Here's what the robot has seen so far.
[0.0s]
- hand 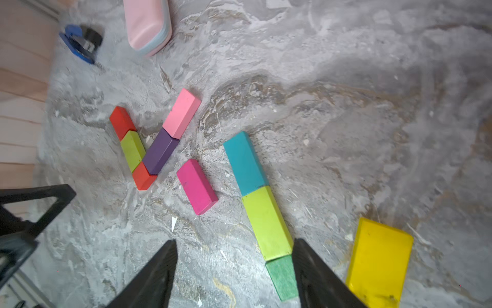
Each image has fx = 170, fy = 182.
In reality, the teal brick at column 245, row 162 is 3.1 centimetres wide.
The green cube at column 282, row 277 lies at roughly 15.7 centimetres from the camera.
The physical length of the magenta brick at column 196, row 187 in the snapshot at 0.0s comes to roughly 6.3 centimetres.
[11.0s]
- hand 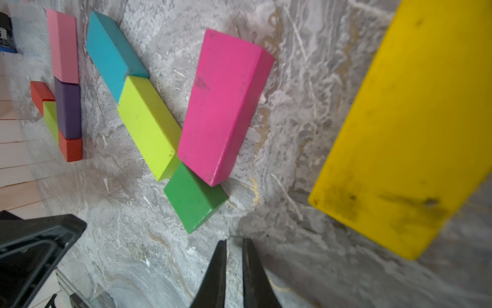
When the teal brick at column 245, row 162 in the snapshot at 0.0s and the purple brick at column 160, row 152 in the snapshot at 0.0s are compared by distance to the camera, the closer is the teal brick.
